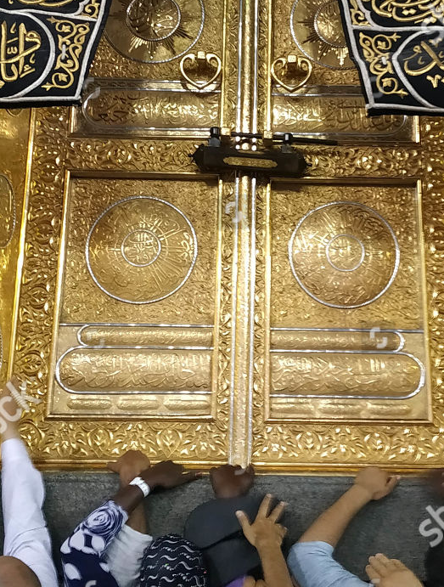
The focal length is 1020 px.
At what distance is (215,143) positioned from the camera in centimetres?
435

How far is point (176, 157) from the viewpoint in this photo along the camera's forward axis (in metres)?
4.68

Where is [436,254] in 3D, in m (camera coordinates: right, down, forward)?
(0.96, -0.18, 4.54)

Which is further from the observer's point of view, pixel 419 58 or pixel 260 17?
pixel 260 17

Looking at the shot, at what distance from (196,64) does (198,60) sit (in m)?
0.02

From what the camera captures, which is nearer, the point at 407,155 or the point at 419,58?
the point at 419,58

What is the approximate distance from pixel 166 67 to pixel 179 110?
8.9 inches

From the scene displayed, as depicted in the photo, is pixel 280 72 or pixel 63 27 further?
pixel 280 72

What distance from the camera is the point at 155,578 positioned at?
2827 millimetres

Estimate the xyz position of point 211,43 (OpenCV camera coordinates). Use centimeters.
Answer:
(-5, -120, 483)

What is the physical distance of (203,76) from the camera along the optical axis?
15.8ft

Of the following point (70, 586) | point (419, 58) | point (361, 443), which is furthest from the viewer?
point (361, 443)

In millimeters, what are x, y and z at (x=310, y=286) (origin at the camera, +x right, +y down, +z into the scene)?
(391, -33, 4534)

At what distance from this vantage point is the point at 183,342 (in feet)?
14.7

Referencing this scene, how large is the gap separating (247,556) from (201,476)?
0.61 meters

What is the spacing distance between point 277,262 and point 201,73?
3.27ft

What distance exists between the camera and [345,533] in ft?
11.1

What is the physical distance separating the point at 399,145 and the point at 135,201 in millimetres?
1249

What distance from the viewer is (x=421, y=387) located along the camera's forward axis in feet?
14.4

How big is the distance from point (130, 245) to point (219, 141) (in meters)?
0.63

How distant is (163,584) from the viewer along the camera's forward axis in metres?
2.81

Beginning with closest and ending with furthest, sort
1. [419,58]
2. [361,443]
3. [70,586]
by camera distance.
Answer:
1. [70,586]
2. [419,58]
3. [361,443]

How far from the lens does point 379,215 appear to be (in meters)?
4.64
